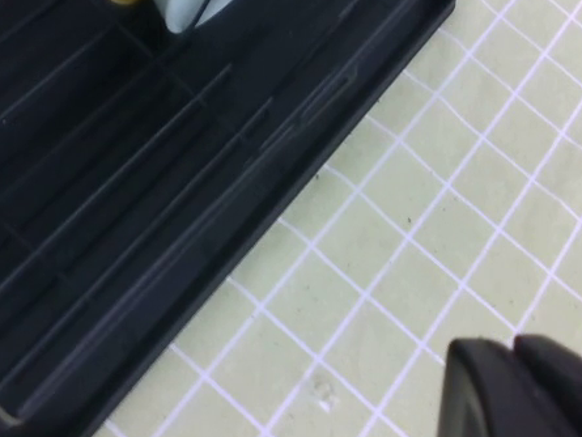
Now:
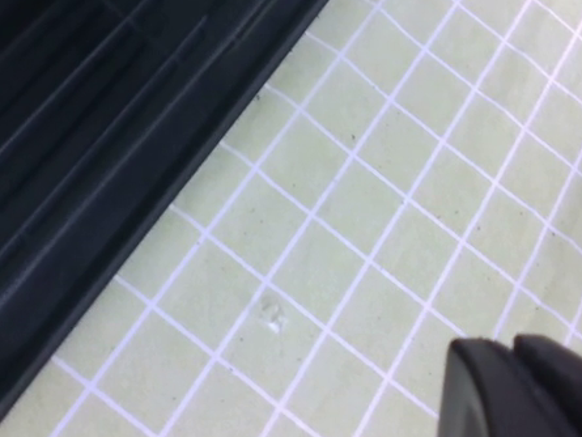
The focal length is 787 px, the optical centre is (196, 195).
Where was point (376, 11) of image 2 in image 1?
[435, 98]
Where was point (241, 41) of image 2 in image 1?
[304, 122]
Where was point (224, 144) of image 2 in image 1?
[282, 220]
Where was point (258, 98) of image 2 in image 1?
[317, 177]
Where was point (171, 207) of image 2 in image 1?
[229, 279]
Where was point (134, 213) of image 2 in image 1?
[192, 284]
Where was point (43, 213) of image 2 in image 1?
[108, 279]
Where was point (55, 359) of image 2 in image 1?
[108, 424]
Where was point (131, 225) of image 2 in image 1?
[189, 295]
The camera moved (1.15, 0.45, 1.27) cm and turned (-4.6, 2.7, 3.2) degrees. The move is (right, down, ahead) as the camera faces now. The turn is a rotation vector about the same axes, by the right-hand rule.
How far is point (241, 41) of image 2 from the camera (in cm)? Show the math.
Same point in image 1: (304, 122)
Lens distortion: small
Without the rotation = (304, 122) rotated by (4.6, -2.7, -3.2) degrees = (261, 53)
Parallax in x = 261 − 241 = 20 px
Pixels from centre = 261 − 196 = 65 px
Depth = (focal length × move right − pixels from centre × move ahead) ÷ parallax = (787 × 1.15 − 65 × 1.27) ÷ 20 = (905.05 − 82.55) ÷ 20 = 822.5 ÷ 20 = 41.1 cm
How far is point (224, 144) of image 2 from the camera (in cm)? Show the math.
Same point in image 1: (282, 220)
Lens distortion: small
Without the rotation = (282, 220) rotated by (4.6, -2.7, -3.2) degrees = (244, 153)
Parallax in x = 244 − 224 = 20 px
Pixels from centre = 244 − 196 = 48 px
Depth = (focal length × move right − pixels from centre × move ahead) ÷ parallax = (787 × 1.15 − 48 × 1.27) ÷ 20 = (905.05 − 60.96) ÷ 20 = 844.09 ÷ 20 = 42.2 cm
